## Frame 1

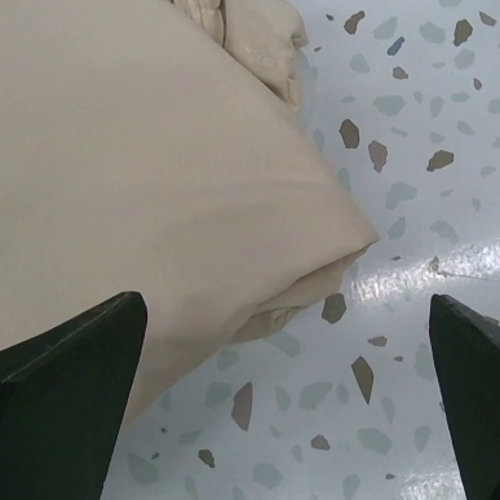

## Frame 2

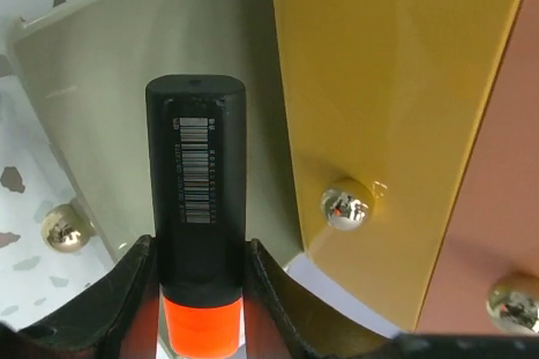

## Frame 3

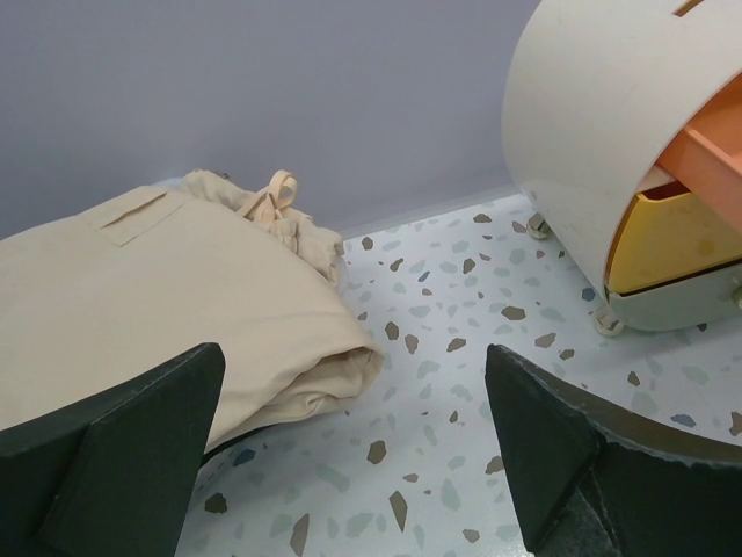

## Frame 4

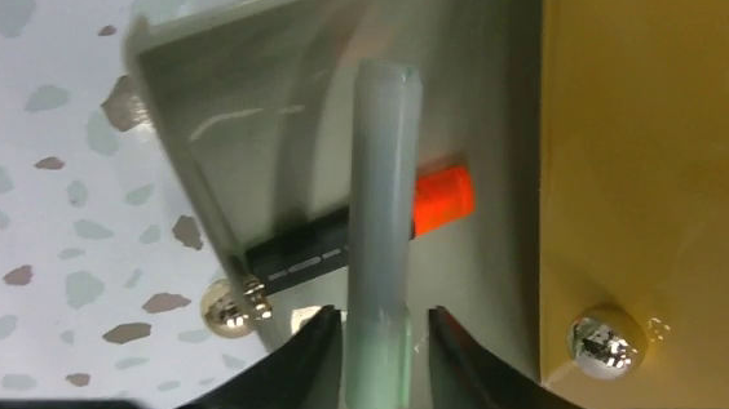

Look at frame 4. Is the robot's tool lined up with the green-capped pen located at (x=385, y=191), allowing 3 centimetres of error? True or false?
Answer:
false
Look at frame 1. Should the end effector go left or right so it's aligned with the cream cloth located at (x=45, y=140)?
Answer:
I'm going with left.
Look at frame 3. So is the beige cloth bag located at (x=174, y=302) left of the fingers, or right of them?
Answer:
Looks like left.
